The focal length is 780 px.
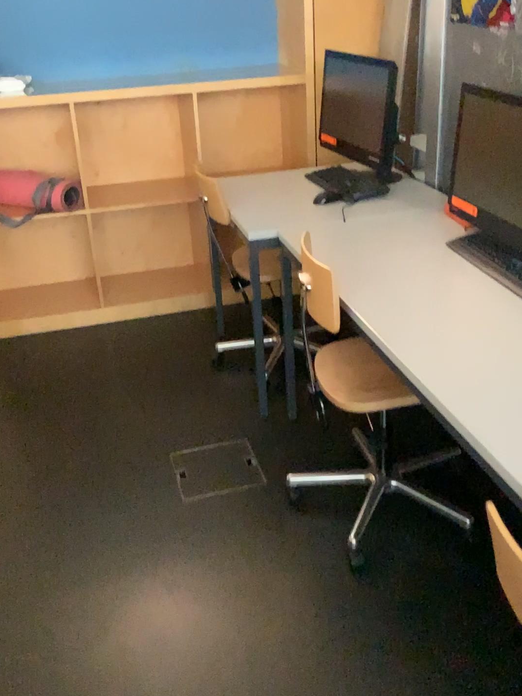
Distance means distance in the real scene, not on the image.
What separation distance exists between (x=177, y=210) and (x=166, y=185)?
0.95ft

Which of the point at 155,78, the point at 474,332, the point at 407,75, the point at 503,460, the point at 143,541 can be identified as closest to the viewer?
the point at 503,460

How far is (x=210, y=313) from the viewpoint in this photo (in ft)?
12.3

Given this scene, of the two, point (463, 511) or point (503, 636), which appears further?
point (463, 511)

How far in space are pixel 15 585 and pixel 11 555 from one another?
132 mm

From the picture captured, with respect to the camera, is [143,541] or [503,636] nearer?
[503,636]

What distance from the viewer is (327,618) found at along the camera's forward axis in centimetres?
203

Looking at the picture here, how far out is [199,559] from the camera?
2260 millimetres

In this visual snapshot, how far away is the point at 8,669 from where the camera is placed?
6.35 feet

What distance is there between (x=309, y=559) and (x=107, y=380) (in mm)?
1378

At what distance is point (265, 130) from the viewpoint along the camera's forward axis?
397 cm

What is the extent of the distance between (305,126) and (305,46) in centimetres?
38

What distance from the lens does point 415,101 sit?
11.6ft

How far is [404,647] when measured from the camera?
193 cm

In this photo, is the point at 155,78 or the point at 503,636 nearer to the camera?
the point at 503,636

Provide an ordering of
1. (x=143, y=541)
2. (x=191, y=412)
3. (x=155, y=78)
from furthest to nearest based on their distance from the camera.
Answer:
1. (x=155, y=78)
2. (x=191, y=412)
3. (x=143, y=541)

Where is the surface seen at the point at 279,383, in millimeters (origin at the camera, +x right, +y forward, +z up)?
(69, 2857, -129)

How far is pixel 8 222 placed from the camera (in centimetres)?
369

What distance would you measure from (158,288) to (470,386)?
8.64 ft

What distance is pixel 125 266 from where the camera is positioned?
13.5 feet

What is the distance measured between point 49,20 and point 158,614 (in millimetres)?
2773

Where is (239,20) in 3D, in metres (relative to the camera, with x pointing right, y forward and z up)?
(-0.11, 3.81, 1.62)

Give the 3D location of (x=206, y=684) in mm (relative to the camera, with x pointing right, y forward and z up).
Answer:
(-128, 1866, -790)
